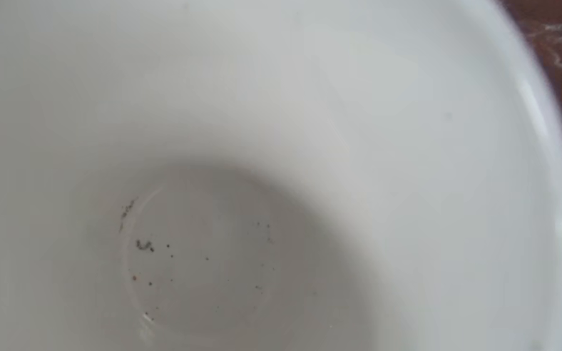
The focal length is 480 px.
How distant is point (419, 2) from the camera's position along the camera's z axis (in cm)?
5.9

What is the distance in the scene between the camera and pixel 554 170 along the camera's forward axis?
0.188 ft

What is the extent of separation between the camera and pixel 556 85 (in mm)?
244

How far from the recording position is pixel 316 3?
0.062 m
